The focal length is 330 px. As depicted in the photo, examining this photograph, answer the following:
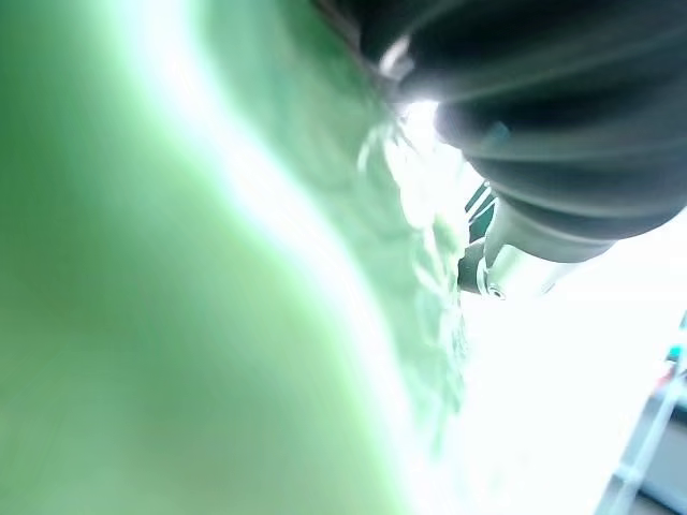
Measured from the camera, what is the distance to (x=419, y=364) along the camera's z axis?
0.093 m

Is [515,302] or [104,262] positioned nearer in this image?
[104,262]

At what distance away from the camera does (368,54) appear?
0.194 feet

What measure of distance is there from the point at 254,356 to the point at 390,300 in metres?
0.039

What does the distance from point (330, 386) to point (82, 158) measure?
0.057 metres

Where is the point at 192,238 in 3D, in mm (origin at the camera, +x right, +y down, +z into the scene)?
(-27, -7, 57)

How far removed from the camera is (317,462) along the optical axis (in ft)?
0.210

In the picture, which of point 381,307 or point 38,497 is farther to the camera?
point 381,307

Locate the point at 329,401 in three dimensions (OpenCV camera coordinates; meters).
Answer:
(-0.005, 0.025, 0.069)

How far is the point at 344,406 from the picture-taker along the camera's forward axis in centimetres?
7.1

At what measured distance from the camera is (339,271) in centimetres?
7.5

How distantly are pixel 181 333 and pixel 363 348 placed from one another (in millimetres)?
37

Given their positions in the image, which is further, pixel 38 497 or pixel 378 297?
pixel 378 297

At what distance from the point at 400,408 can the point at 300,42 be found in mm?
81

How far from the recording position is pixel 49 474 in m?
0.045

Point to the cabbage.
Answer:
(192,280)

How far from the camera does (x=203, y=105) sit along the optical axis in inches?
2.30

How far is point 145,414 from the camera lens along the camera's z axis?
0.051 m
